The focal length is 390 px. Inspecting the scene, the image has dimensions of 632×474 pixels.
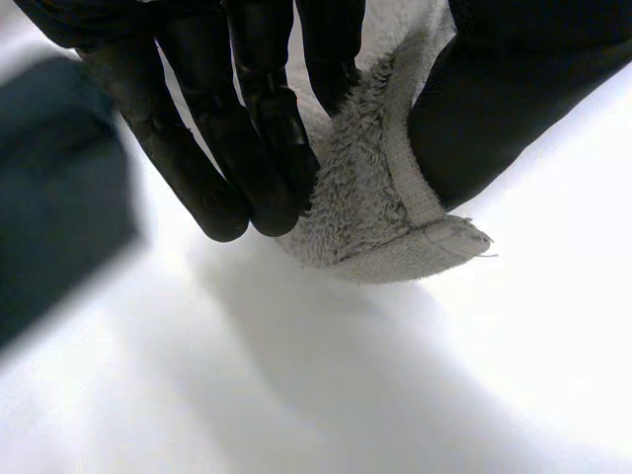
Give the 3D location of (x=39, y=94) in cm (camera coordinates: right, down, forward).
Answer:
(-20.9, -11.0, 29.0)

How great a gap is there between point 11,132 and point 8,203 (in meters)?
0.056

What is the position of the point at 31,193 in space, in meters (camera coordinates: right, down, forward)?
(-0.201, -0.033, 0.270)

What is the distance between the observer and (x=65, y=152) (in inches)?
10.98

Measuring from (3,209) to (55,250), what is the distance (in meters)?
0.054

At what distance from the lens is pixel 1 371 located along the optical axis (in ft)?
0.764

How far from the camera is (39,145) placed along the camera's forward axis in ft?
0.921

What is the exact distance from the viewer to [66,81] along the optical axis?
29.3cm

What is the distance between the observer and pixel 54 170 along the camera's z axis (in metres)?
0.275

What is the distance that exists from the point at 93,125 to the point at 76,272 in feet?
0.371

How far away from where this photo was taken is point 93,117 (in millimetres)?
289

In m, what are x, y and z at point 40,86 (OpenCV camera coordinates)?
(-0.210, -0.117, 0.292)

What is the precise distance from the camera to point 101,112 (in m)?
0.290

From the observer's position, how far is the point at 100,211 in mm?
261

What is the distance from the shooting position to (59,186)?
10.65 inches
